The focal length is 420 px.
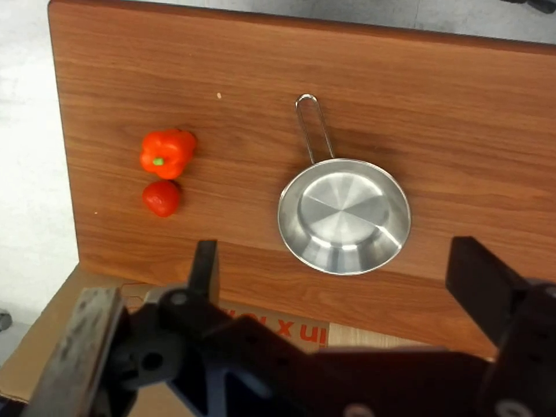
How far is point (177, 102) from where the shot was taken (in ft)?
1.462

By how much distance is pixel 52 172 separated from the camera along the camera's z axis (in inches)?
54.74

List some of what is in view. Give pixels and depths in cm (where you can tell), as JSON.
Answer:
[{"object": "wire handle", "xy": [318, 128]}, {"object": "orange-red pepper", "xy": [167, 152], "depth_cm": 40.3}, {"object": "shiny silver pan", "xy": [343, 217], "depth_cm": 46.3}]

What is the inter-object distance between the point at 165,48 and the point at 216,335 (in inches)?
15.50

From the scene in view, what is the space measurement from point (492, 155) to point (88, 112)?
16.70 inches

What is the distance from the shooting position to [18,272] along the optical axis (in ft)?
5.475

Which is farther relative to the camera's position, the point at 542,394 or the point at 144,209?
the point at 144,209

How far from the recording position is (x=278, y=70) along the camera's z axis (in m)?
0.413

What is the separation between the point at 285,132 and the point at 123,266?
0.948ft

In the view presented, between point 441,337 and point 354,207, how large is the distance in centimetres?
20.2

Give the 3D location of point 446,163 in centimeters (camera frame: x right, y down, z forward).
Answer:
(16.6, -4.4, 42.7)

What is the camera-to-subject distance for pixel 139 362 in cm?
10.8

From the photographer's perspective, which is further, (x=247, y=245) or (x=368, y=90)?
(x=247, y=245)

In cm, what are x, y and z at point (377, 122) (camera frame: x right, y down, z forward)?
(9.7, -8.4, 42.0)

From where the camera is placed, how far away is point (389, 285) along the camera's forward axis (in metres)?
0.498

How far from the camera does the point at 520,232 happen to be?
0.445 m

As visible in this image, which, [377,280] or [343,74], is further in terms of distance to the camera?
[377,280]

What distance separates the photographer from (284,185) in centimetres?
46.7
